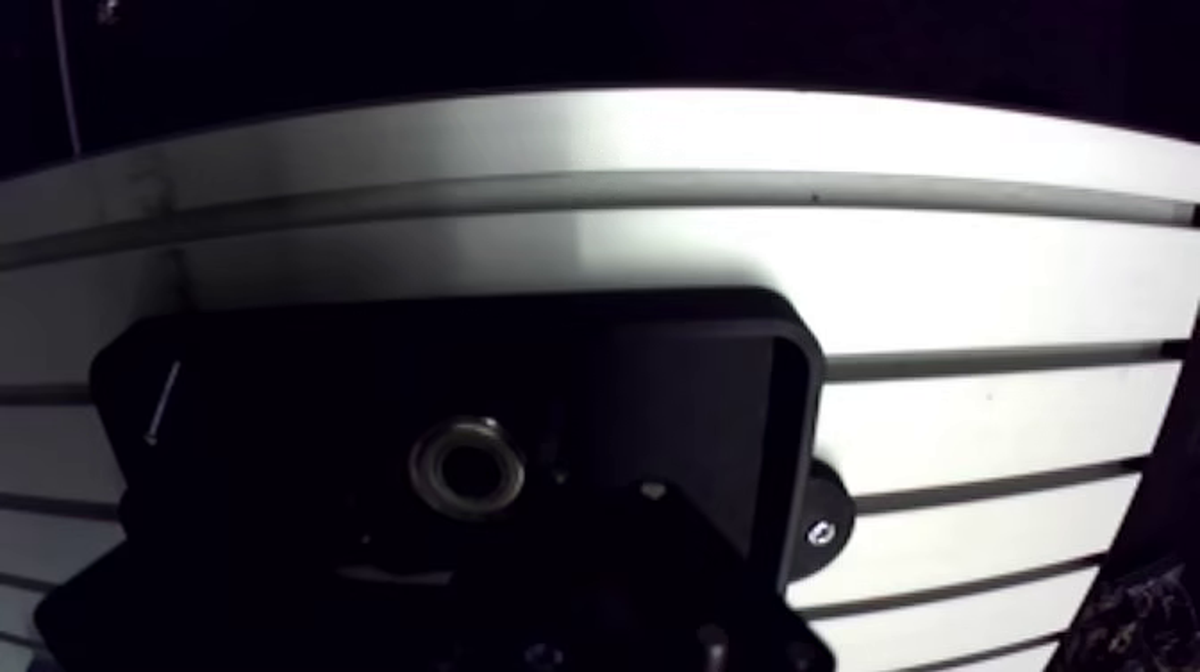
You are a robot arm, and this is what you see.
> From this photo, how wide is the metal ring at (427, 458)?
0.029 meters
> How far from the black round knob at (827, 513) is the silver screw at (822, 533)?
0.007 meters
